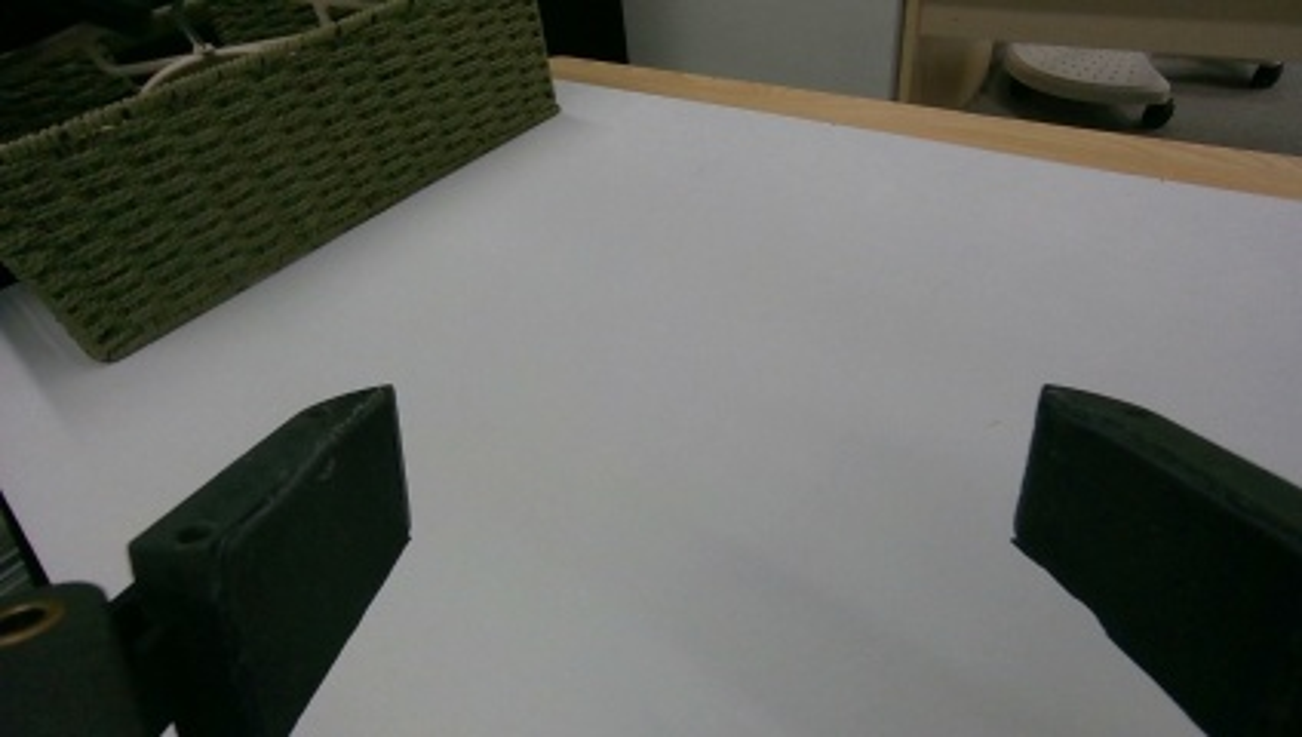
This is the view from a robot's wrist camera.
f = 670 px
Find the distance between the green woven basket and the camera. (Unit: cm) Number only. 36.6
